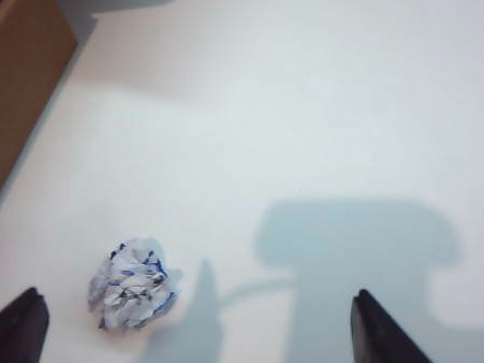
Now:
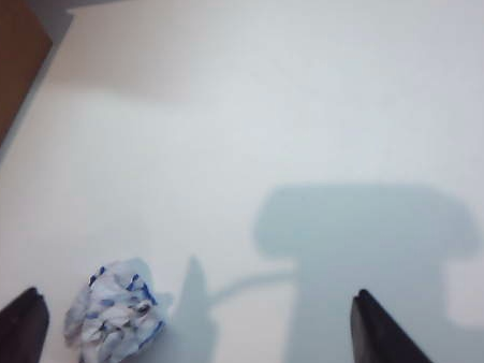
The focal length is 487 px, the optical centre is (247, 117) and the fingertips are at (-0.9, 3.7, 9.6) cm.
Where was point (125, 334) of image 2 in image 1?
[141, 301]
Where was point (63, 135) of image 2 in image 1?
[87, 127]
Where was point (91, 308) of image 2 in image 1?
[114, 277]
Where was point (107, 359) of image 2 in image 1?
[125, 322]
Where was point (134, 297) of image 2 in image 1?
[149, 270]
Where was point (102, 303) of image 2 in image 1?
[123, 273]
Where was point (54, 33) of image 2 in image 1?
[80, 34]
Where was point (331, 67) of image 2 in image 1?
[330, 75]
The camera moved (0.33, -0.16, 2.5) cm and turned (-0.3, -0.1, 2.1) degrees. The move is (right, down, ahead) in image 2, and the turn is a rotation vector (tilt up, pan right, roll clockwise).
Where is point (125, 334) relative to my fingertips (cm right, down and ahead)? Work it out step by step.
In image 1: (141, 301)
Lens distortion: small
With the camera's turn undone = (141, 301) rotated by (0.3, 0.1, -2.1) degrees = (149, 302)
Shift in y = 302 - 334 = -32 px
Pixels from centre = 302 - 117 = 185 px
Depth = (focal length * move down - pixels from centre * move ahead) / shift = (487 * (-0.16) - 185 * 2.5) / (-32) = (-77.92 - 462.5) / (-32) = -540.42 / (-32) = 16.9 cm
Right of the camera = (x - centre x) * depth / focal length = (125 - 247) * 16.9 / 487 = -4.2 cm
Down from the camera = (y - centre y) * depth / focal length = (334 - 117) * 16.9 / 487 = 7.5 cm
From the fingertips = (right, down, depth) - fingertips = (-4.2, 7.5, 16.9) - (-0.9, 3.7, 9.6) = (-3.3, 3.8, 7.3) cm
Between the fingers? no
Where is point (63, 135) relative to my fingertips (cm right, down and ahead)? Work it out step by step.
In image 1: (87, 127)
Lens distortion: small
With the camera's turn undone = (87, 127) rotated by (0.3, 0.1, -2.1) degrees = (88, 130)
Shift in x = 88 - 63 = 25 px
Pixels from centre = 88 - 247 = -159 px
Depth = (focal length * move right - pixels from centre * move ahead) / shift = (487 * 0.33 - (-159) * 2.5) / 25 = (160.71 - (-397.5)) / 25 = 558.21 / 25 = 22.3 cm
Right of the camera = (x - centre x) * depth / focal length = (63 - 247) * 22.3 / 487 = -8.4 cm
Down from the camera = (y - centre y) * depth / focal length = (135 - 117) * 22.3 / 487 = 0.8 cm
From the fingertips = (right, down, depth) - fingertips = (-8.4, 0.8, 22.3) - (-0.9, 3.7, 9.6) = (-7.5, -2.9, 12.7) cm
Between the fingers? no
